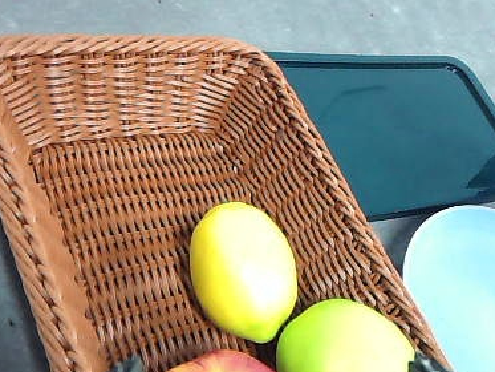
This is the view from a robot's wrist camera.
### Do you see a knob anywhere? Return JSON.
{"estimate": false}

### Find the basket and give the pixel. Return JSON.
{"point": [29, 201]}

